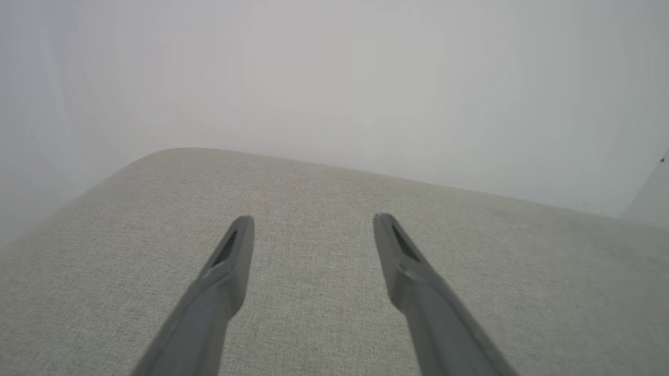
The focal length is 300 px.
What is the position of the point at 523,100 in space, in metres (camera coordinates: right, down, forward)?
(0.384, -0.180, 0.623)

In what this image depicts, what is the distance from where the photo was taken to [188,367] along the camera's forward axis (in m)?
0.06

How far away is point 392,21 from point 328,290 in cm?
50.2

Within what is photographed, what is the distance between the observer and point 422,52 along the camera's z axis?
57.7 centimetres

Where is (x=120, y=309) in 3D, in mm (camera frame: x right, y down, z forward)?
(-167, 95, 223)

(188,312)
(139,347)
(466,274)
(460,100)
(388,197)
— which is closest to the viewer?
(188,312)

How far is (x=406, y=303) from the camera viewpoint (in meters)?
0.08

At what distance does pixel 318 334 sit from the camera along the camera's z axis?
0.23 m

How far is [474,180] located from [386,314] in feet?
1.80

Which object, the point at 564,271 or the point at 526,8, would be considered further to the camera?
the point at 526,8

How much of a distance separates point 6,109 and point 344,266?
79.1 centimetres

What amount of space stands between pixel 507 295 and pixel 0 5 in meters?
0.95

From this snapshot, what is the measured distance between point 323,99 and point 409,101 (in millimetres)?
177

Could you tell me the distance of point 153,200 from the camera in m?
0.35

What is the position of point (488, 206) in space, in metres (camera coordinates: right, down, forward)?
(0.224, 0.026, 0.452)

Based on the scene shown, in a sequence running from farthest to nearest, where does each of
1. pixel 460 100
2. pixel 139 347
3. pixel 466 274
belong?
pixel 460 100
pixel 466 274
pixel 139 347

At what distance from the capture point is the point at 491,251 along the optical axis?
346 mm

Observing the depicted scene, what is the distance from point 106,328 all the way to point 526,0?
29.50 inches

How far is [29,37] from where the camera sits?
21.42 inches

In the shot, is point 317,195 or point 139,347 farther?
point 317,195

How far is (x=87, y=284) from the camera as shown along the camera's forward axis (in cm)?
23.9

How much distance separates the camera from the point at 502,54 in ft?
1.90

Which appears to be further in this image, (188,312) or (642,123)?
(642,123)
